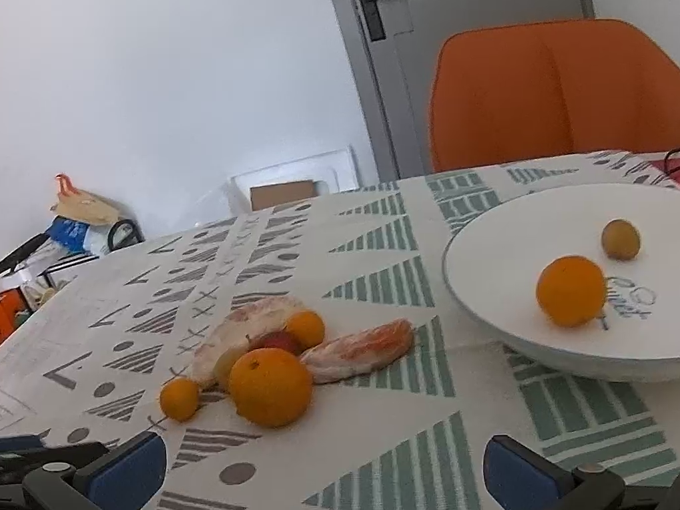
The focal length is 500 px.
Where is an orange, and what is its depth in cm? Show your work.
Location: (268, 378)
Edges: (229, 387), (311, 387)
Span in the image = 311 − 229 = 82 px
Actual span ≈ 4.2 cm
Distance = focal length × actual span ÷ span in the image = 500 × 4.2 ÷ 82 = 25.6 cm
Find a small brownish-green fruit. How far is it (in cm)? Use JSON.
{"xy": [620, 239], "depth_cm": 27.6}
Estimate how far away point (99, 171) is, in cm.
185.2
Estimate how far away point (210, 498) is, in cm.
22.0
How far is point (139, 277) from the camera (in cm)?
51.5
